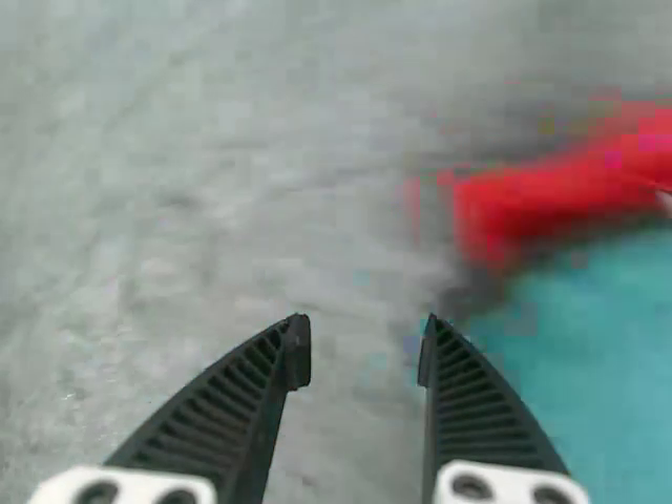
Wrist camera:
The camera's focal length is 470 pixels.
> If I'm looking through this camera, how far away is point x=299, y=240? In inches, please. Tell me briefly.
Around 8.1 inches.
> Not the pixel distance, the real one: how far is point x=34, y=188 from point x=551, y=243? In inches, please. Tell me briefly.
Around 8.6 inches.
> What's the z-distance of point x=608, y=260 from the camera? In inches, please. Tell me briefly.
It's 7.6 inches away.
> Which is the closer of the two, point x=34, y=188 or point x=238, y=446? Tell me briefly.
Point x=238, y=446, by the look of it.
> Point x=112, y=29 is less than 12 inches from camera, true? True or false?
true
